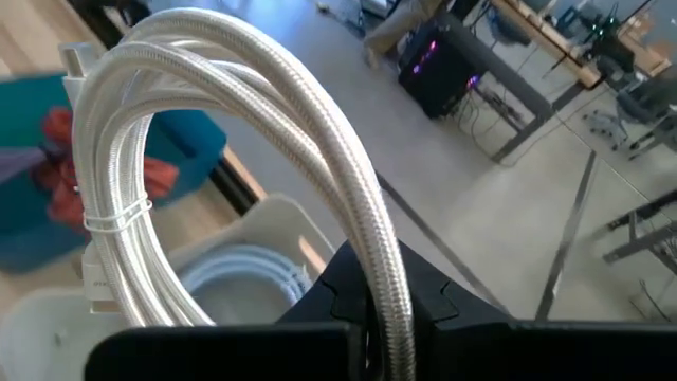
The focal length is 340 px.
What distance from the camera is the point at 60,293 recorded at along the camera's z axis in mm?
188

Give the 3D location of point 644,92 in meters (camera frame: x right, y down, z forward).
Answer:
(3.512, -1.159, 3.970)

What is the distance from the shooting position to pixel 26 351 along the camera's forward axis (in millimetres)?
189

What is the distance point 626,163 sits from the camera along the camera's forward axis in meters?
4.099

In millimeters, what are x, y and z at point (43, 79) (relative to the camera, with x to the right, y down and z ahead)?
(-238, -88, 268)

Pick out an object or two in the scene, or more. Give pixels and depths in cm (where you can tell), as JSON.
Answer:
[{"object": "bundled strands", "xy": [372, 233]}, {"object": "white bin", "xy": [249, 277], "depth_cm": 28.5}]

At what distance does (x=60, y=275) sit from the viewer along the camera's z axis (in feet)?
0.823

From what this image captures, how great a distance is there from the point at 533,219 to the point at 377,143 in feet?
4.220

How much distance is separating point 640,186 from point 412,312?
4976 millimetres

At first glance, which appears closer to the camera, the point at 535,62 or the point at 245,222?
the point at 245,222

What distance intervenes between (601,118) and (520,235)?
3227 millimetres

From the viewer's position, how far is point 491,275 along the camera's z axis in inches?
72.20

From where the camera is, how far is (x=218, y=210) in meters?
0.343

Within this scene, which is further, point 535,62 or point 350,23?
point 350,23

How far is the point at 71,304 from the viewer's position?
0.202m

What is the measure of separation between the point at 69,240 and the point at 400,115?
7.737 feet

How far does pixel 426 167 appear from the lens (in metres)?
2.195
